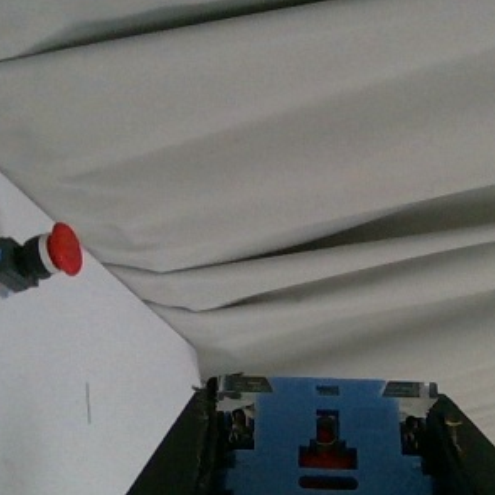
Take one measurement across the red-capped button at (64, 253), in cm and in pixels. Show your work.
Real size ~ 3.3 cm
Edges: (64, 224), (64, 271)
Size in the image = 271 - 224 = 47 px
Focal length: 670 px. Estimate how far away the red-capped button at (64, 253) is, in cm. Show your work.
Distance = focal length * real size / size in the image = 670 * 3.3 / 47 = 47.0 cm
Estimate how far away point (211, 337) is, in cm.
87.6
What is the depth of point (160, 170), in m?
0.551
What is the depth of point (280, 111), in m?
0.503
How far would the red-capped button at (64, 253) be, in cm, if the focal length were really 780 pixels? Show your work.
Distance = focal length * real size / size in the image = 780 * 3.3 / 47 = 54.8 cm
